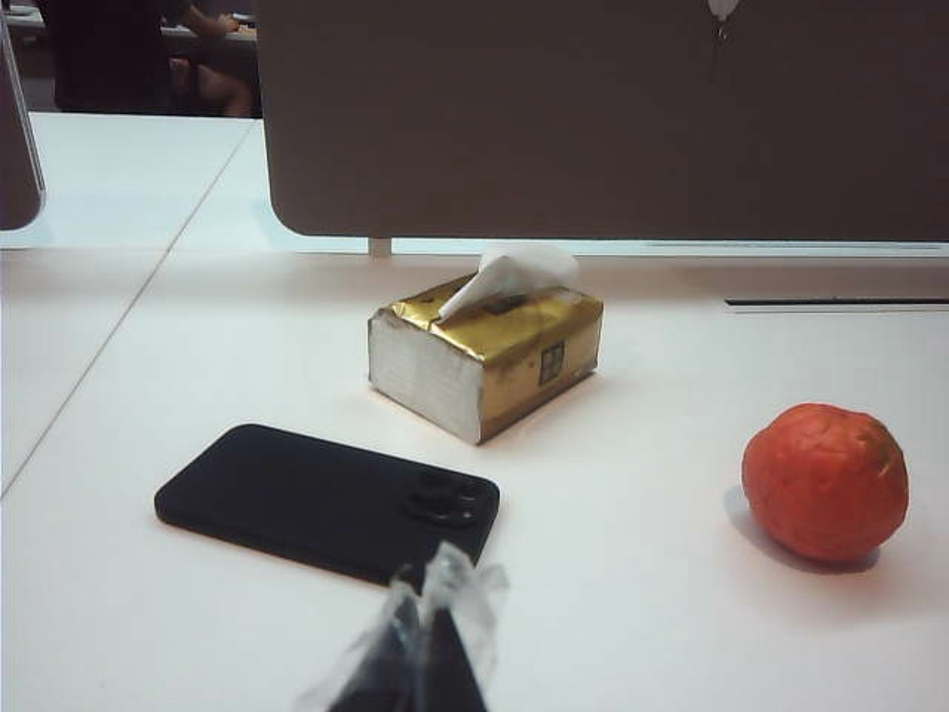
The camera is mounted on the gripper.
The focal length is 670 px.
[request] Using the wrist camera's axes, express the position of the wrinkled orange-red fruit at pixel x=825, y=482 relative to the tissue pack at pixel x=472, y=370 as left/right, up/down and forward/back distances. Give it in centimeters. Roughly is fine.
[reply] Right: 16 centimetres; down: 5 centimetres; back: 8 centimetres.
[request] To place the phone at pixel x=347, y=511 at the wrinkled orange-red fruit at pixel x=825, y=482, which direction across the image would it travel, left or right?
[reply] Right.
[request] Toward the tissue pack at pixel x=472, y=370, does the phone at pixel x=347, y=511 need to move up or down in the image?
[reply] Up.
